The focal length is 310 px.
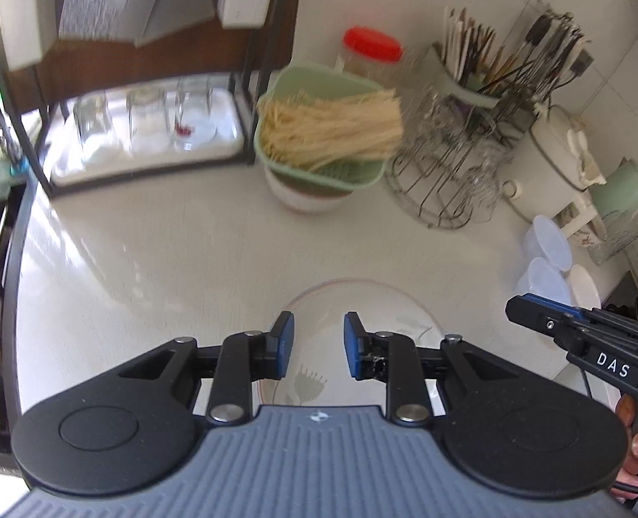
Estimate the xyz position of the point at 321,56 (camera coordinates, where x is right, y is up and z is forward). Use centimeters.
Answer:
(0.3, 32.1, 43.0)

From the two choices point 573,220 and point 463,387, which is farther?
point 573,220

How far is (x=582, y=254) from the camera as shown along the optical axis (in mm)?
563

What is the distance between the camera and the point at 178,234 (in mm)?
325

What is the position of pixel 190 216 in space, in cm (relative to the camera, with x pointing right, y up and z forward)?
(-14.8, 4.8, 34.0)

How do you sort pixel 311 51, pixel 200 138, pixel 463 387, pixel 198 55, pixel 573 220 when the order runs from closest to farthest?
pixel 463 387
pixel 198 55
pixel 200 138
pixel 311 51
pixel 573 220

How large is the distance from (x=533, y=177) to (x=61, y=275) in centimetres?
73.0

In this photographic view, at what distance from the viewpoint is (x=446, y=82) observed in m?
0.439

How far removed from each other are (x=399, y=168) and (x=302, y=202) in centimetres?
21.9

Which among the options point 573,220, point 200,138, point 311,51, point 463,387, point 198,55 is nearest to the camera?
point 463,387

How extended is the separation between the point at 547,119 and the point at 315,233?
475 mm

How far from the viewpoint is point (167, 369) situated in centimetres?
7.5

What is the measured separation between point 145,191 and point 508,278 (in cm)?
53.2

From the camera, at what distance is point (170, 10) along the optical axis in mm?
203

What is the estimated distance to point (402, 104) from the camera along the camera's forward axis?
0.411 m

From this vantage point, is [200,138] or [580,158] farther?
[580,158]

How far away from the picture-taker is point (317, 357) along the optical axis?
0.296m

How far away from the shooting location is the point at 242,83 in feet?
1.176

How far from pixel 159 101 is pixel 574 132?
694mm

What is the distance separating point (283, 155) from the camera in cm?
30.5

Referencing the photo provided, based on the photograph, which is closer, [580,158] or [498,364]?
[498,364]

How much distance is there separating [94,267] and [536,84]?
81.5cm

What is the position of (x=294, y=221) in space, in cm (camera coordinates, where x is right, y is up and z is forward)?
(-2.9, 4.5, 37.6)
